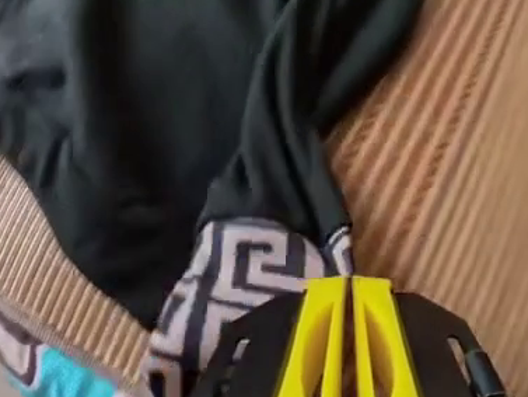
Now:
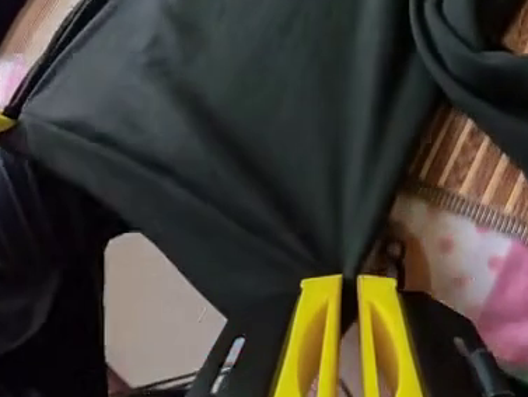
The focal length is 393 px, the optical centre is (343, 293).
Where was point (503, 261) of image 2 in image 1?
out of view
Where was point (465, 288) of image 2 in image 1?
out of view
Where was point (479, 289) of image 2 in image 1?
out of view
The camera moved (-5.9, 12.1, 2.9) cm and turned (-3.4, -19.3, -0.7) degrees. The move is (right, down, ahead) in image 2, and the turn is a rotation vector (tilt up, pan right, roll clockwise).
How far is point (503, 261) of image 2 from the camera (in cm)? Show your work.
Same point in image 1: out of view, so can't triangulate
Depth by eye: about 19.6 cm
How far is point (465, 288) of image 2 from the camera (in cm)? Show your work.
Same point in image 1: out of view, so can't triangulate
Depth by eye: about 20.8 cm
